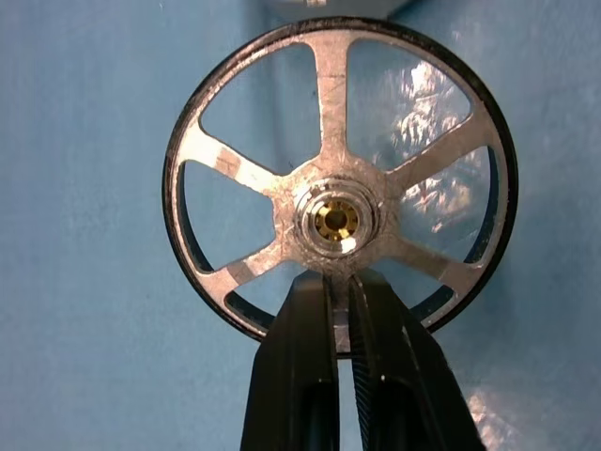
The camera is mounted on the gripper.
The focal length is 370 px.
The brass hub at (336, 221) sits 93mm from the camera.
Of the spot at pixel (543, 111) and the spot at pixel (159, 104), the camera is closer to the spot at pixel (543, 111).
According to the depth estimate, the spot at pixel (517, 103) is 133mm from the camera.
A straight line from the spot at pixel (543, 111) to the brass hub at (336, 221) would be 95mm long.
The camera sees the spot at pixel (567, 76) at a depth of 128mm.
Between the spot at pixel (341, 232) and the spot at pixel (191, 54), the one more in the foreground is the spot at pixel (341, 232).
